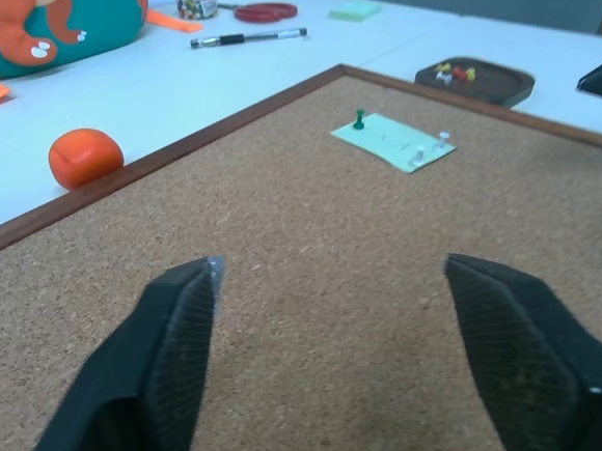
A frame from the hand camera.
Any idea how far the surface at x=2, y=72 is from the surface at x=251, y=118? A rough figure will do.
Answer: Best guess: 29 cm.
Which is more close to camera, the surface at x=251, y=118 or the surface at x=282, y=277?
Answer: Pretty sure it's the surface at x=282, y=277.
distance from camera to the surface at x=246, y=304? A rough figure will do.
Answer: About 18 cm from the camera.
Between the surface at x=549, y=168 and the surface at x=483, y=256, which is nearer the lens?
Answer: It looks like the surface at x=483, y=256 is nearer.
